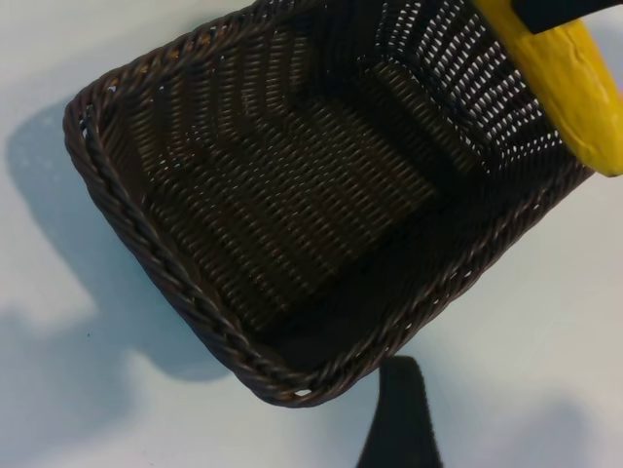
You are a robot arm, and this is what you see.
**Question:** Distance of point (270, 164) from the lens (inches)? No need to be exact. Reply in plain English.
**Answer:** Seen from the camera, point (270, 164) lies at a depth of 10 in.

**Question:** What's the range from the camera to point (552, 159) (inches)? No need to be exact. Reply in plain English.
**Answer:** From the viewpoint of this photo, point (552, 159) is 9 in away.

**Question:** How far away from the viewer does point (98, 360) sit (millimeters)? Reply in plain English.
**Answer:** From the viewpoint of this photo, point (98, 360) is 218 mm away.

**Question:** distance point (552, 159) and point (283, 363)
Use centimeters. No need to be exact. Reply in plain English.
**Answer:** The segment joining point (552, 159) and point (283, 363) has a length of 16 cm.

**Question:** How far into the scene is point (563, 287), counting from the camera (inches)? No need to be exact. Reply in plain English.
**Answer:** Point (563, 287) appears at a camera distance of 11 in.

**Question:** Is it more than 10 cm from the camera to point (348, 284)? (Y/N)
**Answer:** Y

